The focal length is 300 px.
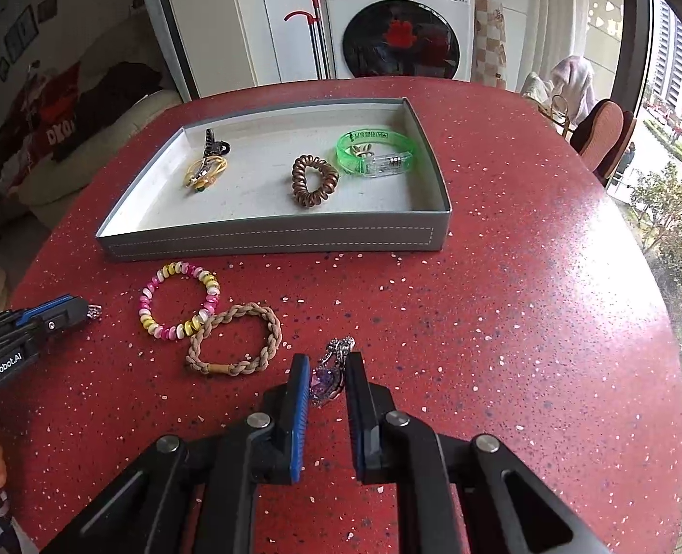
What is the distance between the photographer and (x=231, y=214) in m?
0.238

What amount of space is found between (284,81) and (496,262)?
139.1 centimetres

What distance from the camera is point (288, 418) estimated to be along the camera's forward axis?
0.242 ft

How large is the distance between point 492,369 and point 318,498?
116mm

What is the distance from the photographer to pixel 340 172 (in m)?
0.259

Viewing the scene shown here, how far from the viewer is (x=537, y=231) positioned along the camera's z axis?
0.207 metres

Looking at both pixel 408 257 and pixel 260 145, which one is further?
pixel 260 145

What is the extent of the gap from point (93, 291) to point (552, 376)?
37.0 cm

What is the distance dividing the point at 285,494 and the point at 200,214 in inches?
9.13

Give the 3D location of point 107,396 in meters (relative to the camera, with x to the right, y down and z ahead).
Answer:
(-0.163, 0.083, 0.148)

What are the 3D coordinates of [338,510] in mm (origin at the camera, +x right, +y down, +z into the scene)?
(0, 112, 111)

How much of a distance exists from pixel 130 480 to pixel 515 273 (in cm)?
22.9

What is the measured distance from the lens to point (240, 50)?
79.9 cm

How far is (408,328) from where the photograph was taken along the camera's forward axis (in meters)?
0.169

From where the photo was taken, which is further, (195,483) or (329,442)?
(329,442)

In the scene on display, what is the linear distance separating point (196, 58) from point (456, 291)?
1.227 meters

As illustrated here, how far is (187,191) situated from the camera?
27.3cm

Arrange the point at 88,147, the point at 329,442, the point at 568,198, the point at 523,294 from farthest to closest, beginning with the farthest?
the point at 88,147 → the point at 568,198 → the point at 523,294 → the point at 329,442

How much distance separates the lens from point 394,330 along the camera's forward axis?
0.552 feet

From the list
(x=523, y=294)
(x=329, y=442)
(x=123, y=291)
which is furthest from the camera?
(x=123, y=291)

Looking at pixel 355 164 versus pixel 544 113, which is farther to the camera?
pixel 544 113

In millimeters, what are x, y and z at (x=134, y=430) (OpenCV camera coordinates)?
(-129, 96, 135)

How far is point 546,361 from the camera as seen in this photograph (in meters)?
0.145
